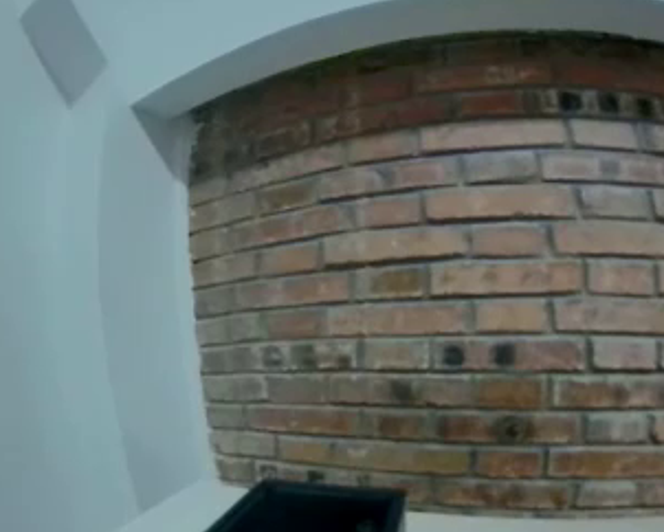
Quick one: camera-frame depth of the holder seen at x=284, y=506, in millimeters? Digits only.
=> 151
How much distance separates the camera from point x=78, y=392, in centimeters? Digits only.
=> 46.0
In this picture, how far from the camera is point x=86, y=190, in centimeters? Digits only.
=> 51.4
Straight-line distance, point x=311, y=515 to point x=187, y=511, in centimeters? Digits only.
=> 25.6
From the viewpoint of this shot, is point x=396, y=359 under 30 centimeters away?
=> no
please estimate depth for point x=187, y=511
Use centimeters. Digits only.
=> 29.2
